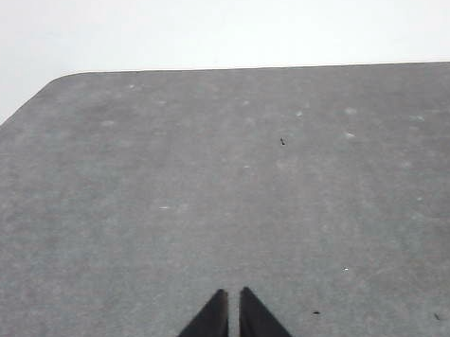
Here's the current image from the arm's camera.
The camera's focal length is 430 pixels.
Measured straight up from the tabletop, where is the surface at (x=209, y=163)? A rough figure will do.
0 mm
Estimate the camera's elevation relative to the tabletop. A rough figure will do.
209 mm
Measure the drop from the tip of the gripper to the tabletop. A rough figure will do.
117 mm
